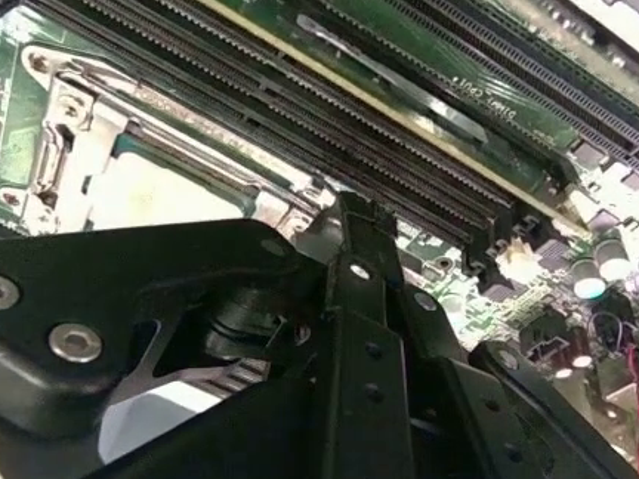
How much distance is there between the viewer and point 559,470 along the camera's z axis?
9.7 cm

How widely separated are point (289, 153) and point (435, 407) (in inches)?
3.39

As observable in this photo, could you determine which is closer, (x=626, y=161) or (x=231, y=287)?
(x=231, y=287)

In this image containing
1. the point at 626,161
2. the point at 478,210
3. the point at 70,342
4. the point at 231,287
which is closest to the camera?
the point at 70,342

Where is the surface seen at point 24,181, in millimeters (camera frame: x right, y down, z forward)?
(-93, -18, 185)

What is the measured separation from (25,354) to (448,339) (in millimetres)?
77

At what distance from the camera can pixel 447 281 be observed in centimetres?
18.4

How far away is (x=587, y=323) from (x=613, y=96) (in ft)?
0.261

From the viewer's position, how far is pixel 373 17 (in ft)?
0.436

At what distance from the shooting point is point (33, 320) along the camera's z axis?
0.069 m

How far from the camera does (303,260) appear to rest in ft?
0.391

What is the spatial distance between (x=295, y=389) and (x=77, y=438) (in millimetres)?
30

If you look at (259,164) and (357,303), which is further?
(259,164)

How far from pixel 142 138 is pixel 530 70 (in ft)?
0.326

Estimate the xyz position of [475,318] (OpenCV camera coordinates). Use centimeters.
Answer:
(5.1, 2.6, 19.2)

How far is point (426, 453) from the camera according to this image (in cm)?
8.6

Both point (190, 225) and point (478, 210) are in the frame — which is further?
point (478, 210)

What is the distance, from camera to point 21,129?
171 mm

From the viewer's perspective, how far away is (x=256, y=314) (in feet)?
0.349

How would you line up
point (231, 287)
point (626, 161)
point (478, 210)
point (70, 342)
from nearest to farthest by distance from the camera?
point (70, 342)
point (231, 287)
point (626, 161)
point (478, 210)

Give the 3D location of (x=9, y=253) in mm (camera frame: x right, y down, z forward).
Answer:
(-41, 2, 76)

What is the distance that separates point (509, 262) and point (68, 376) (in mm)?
118

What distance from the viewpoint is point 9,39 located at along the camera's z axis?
152 mm
